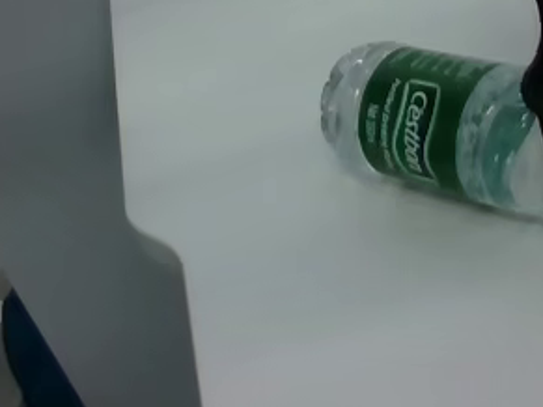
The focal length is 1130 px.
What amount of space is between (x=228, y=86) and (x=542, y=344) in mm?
286

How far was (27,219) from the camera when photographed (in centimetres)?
103.4

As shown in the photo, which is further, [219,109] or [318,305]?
[219,109]

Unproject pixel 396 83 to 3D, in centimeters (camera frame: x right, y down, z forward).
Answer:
(5.3, -5.1, 47.5)

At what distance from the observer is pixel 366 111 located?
19.13 inches

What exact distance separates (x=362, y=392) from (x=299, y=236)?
10.6 cm

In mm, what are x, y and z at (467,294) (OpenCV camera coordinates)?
(77, 36, 447)

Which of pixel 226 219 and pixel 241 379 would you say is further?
pixel 226 219

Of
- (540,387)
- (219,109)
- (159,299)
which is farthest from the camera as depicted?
(159,299)

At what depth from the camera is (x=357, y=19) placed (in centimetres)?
65.8

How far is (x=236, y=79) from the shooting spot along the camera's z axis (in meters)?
0.646

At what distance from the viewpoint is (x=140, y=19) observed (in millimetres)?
753

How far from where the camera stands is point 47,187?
101.3 centimetres

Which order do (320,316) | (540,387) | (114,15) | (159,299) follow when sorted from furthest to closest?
(159,299), (114,15), (320,316), (540,387)

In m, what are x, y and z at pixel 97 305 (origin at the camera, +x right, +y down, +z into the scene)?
(-0.165, 0.096, 1.108)

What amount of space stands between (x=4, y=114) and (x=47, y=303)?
0.719ft

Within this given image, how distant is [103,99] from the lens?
3.163 ft

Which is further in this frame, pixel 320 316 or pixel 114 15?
pixel 114 15

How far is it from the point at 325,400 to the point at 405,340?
39 mm

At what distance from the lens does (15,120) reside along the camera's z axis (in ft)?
3.169

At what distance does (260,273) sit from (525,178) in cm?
12.7

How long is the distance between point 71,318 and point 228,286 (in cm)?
64.2

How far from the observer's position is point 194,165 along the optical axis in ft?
1.930
